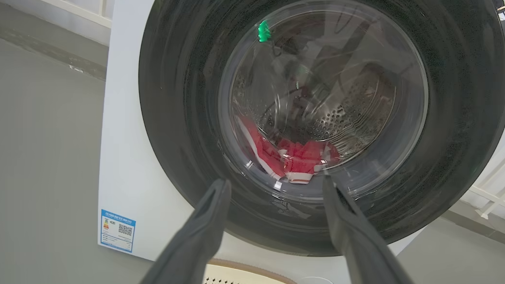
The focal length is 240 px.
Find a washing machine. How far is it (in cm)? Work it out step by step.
Position in the image: (293, 78)
Opposite edges: (101, 141), (498, 141)
Size in the image = 498 - 101 = 397 px
True size: about 51.8 cm
Depth = focal length * true size / size in the image = 240 * 51.8 / 397 = 31.3 cm
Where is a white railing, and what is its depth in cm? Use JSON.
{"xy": [91, 16], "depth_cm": 83.2}
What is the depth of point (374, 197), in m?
0.36
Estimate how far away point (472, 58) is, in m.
0.24
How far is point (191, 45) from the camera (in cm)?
24.6
